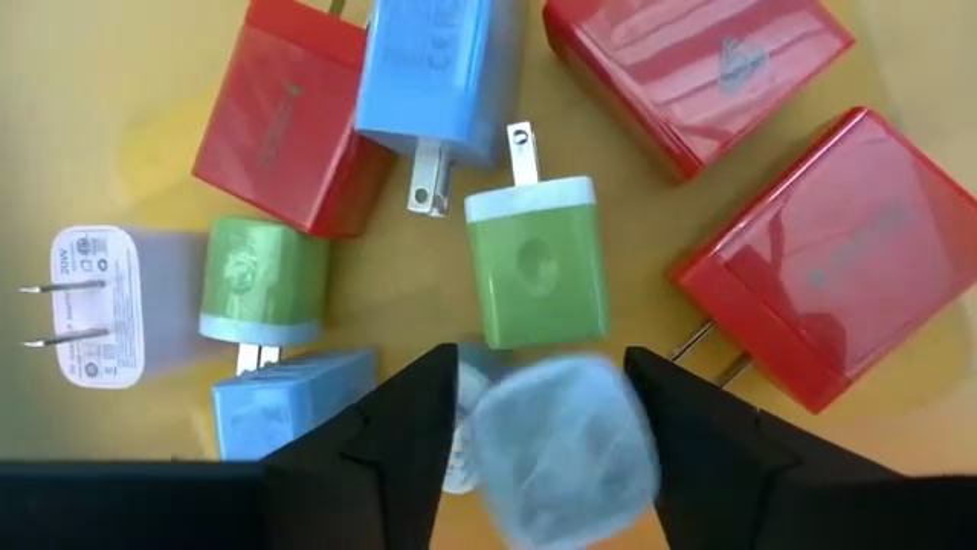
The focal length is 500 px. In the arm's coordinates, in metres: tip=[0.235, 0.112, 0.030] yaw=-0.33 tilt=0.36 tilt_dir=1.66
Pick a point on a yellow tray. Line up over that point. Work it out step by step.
Yellow tray: pixel (110, 61)
Spot straight below the gripper: (538, 366)
Offset right in the image: about -0.153 m
Offset up in the image: about 0.095 m
Image right, in the arm's axes = (cos(yaw), sin(yaw)) = (cos(-0.33), sin(-0.33)) = (0.946, -0.324)
Image up, in the arm's axes = (-sin(yaw), cos(yaw)) = (0.324, 0.946)
Move = offset right * image right + offset up * image up = -0.153 * (0.946, -0.324) + 0.095 * (0.324, 0.946) = (-0.114, 0.139) m
New position = tip + move = (0.235, 0.112) + (-0.114, 0.139) = (0.121, 0.251) m
Distance to move = sqrt((-0.114)^2 + 0.139^2) = 0.180 m
Lined up already (within 0.02 m)? 0.180 >= 0.02, so no
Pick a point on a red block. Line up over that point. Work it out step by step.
Red block: pixel (283, 155)
Spot straight below the gripper: (538, 366)
Offset right in the image: about -0.070 m
Offset up in the image: about 0.052 m
Image right, in the arm's axes = (cos(yaw), sin(yaw)) = (cos(-0.33), sin(-0.33)) = (0.946, -0.324)
Image up, in the arm's axes = (-sin(yaw), cos(yaw)) = (0.324, 0.946)
Move = offset right * image right + offset up * image up = -0.070 * (0.946, -0.324) + 0.052 * (0.324, 0.946) = (-0.049, 0.072) m
New position = tip + move = (0.235, 0.112) + (-0.049, 0.072) = (0.186, 0.184) m
Distance to move = sqrt((-0.049)^2 + 0.072^2) = 0.087 m
Lined up already (within 0.02 m)? 0.087 >= 0.02, so no
